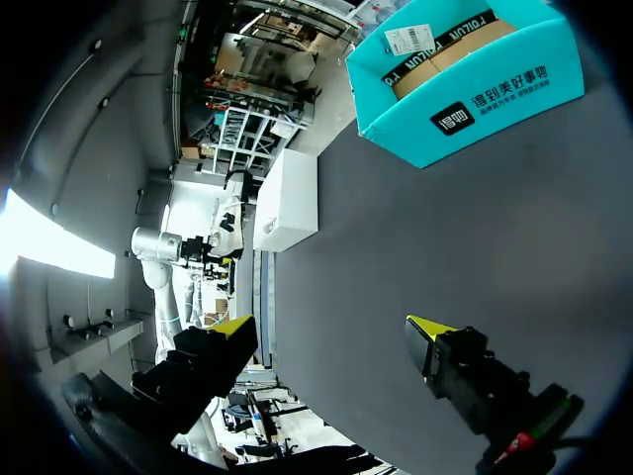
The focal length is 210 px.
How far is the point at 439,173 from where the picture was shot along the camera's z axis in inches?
12.82

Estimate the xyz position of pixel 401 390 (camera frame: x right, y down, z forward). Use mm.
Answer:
(142, 299, 329)

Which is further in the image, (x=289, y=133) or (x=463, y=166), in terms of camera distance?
(x=289, y=133)

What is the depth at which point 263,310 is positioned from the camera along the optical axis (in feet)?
4.15

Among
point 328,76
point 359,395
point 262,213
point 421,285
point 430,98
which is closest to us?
point 430,98

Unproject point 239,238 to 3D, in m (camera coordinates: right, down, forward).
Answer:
(-0.328, -0.017, 0.694)

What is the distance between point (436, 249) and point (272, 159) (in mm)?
4515

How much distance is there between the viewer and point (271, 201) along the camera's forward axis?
89.7 centimetres

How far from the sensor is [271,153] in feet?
13.73

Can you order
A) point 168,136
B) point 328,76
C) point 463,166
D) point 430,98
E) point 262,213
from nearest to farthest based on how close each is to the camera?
1. point 430,98
2. point 463,166
3. point 262,213
4. point 328,76
5. point 168,136

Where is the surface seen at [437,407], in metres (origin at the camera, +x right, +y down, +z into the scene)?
(0.191, 0.295, 0.250)

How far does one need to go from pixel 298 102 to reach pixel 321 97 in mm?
435

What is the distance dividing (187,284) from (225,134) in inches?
118.14

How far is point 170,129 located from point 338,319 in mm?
5078

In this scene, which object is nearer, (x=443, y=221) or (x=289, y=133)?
(x=443, y=221)

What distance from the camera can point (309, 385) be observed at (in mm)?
649

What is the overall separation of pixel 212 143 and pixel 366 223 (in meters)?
4.14

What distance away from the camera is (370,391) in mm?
399

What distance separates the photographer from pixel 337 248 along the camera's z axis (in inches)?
22.92

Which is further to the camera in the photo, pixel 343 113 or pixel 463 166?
pixel 343 113

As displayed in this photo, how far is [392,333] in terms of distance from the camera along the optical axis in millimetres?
381

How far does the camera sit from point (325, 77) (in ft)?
9.46

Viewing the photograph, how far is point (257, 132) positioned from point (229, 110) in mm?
1018
